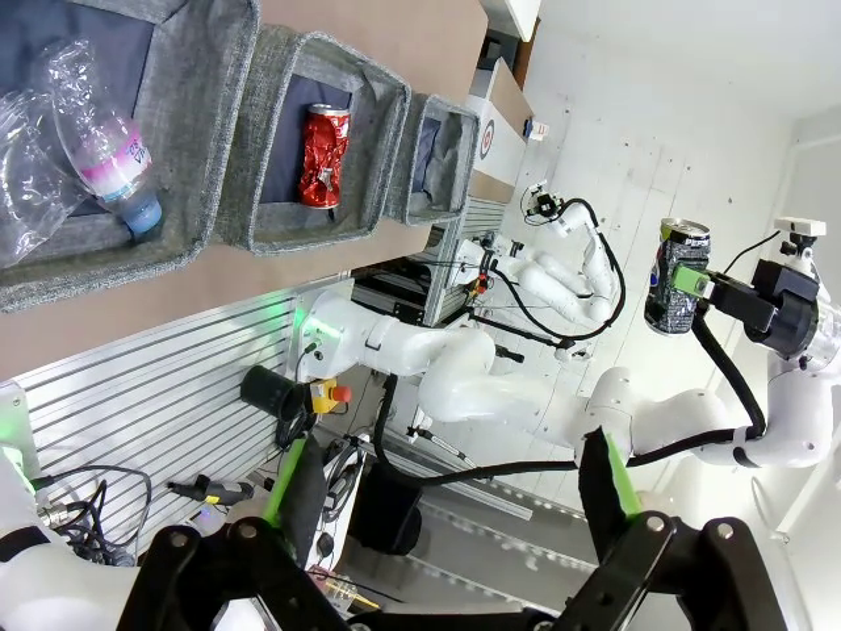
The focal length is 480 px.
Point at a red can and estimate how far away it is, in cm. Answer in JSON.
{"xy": [329, 124], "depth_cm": 51.9}
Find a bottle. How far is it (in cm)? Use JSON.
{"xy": [103, 145], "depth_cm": 25.5}
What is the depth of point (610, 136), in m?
3.175
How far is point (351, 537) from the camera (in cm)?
269.1
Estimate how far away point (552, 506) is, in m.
3.580
